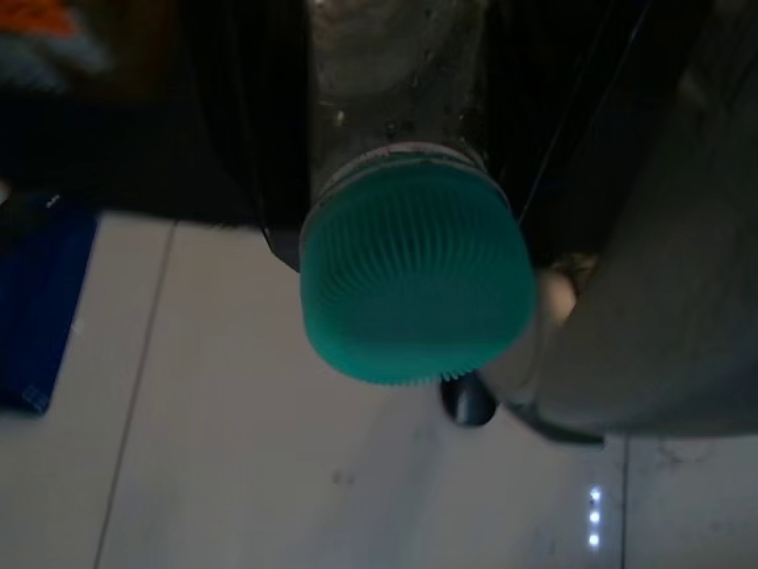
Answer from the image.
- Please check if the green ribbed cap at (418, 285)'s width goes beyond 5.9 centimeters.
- no
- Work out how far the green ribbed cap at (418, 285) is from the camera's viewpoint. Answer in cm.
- 6 centimeters
